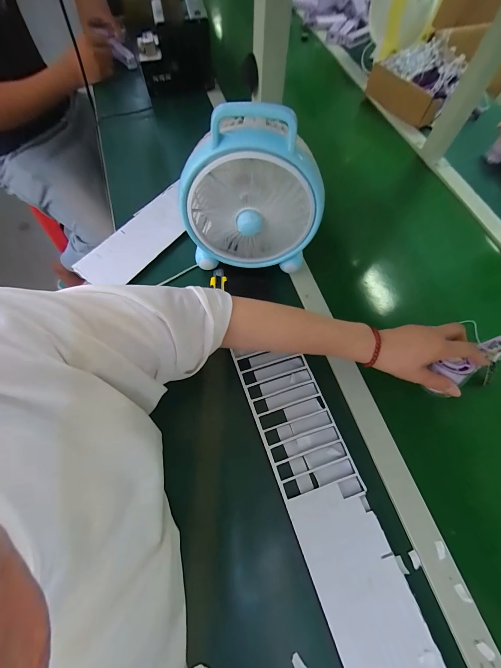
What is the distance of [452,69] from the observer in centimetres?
74.3

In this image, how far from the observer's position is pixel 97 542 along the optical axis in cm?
23.0

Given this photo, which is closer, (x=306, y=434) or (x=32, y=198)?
(x=306, y=434)

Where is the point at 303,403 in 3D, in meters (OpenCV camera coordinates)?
(0.080, 0.107, 0.435)

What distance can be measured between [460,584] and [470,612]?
0.087 ft

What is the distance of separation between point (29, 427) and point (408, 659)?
455 mm

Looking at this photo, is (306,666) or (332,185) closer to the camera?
(306,666)

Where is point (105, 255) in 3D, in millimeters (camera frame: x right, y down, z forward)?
(-268, -145, 528)

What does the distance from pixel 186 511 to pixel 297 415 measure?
8.06 inches

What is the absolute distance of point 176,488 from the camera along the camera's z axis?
0.404 m

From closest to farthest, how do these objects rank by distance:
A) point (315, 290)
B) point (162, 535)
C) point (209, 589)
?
point (162, 535) < point (209, 589) < point (315, 290)

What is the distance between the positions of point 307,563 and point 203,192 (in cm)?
50.3

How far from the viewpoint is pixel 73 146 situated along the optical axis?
856mm

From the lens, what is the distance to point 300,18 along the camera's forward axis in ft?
3.247

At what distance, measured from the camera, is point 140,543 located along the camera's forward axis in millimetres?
266

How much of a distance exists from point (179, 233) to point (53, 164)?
2.139 ft

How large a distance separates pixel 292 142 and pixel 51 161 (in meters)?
0.902

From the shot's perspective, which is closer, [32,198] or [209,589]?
[209,589]

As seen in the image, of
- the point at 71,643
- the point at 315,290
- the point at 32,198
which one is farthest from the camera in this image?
the point at 32,198

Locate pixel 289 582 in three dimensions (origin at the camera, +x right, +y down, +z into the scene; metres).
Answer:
(0.048, 0.307, 0.352)

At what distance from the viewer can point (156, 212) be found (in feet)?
1.898

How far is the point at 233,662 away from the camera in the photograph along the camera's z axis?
319 mm

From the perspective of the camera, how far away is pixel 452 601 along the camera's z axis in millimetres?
348
